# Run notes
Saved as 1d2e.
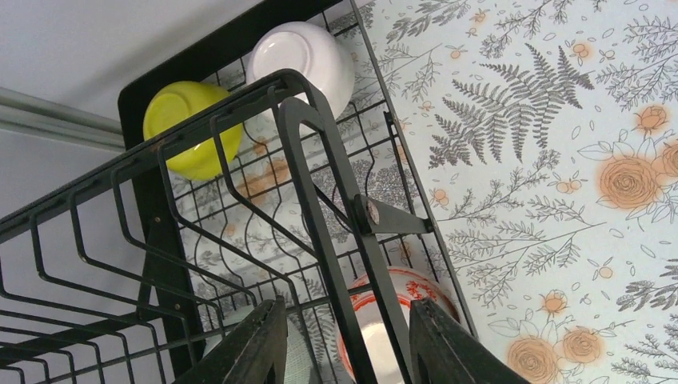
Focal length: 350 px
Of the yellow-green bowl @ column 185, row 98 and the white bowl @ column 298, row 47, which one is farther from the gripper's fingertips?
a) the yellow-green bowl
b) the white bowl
a

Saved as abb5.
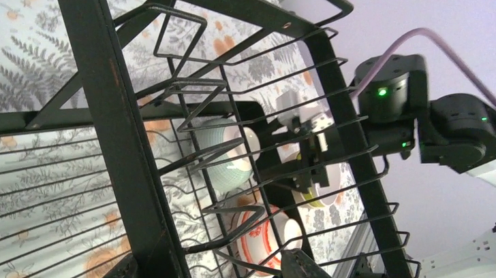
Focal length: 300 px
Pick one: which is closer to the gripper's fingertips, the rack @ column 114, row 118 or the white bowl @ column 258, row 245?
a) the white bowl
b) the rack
b

